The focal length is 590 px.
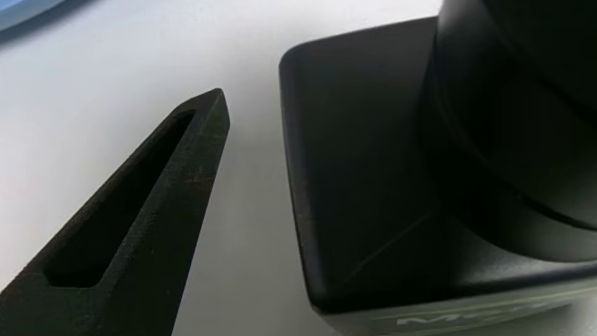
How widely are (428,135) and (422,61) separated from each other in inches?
0.50

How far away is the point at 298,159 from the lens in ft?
0.228

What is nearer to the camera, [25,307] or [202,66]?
[25,307]

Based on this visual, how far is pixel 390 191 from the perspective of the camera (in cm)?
6.6

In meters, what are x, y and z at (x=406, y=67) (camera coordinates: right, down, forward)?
(0.013, -0.012, 0.070)

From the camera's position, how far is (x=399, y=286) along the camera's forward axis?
2.48 inches

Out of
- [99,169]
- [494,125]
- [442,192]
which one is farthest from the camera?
[99,169]

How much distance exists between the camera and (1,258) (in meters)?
0.179

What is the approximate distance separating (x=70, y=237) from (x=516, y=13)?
0.233ft

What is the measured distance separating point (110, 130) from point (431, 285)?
0.145m

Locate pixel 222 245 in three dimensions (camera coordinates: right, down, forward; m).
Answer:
(-0.020, 0.021, 0.172)

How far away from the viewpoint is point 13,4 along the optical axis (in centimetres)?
17.4

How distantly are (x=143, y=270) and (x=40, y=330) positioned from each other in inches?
0.62

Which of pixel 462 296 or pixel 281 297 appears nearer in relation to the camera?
pixel 462 296

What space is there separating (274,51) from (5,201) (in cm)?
8.8

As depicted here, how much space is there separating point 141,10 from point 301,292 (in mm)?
106

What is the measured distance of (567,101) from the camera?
3.2 centimetres

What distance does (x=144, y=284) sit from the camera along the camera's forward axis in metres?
0.087

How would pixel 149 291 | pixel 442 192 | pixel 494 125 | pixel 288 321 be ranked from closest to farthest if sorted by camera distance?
pixel 494 125 < pixel 442 192 < pixel 149 291 < pixel 288 321

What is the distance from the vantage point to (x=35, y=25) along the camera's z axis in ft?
0.666

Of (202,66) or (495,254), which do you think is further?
(202,66)

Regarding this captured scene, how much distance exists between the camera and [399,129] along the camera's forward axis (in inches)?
2.66

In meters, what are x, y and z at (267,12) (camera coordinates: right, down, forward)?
(-0.010, -0.051, 0.196)
